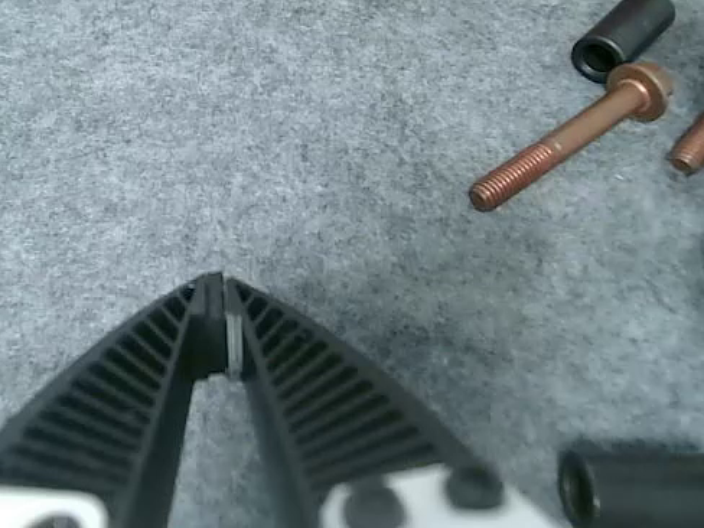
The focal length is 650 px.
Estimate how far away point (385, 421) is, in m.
0.09
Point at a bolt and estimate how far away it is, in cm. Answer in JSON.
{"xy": [567, 140], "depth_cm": 20.0}
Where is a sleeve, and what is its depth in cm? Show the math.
Position in the image: (623, 33)
Edge pixels: (606, 15), (641, 53)
Apparent size = sqrt((641 - 606)^2 + (53 - 15)^2) = 52 px
Physical size ≈ 1.7 cm
Distance from the camera = focal length * physical size / apparent size = 650 * 1.7 / 52 = 21.2 cm
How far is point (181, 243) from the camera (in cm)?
19.2
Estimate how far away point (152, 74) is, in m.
0.22
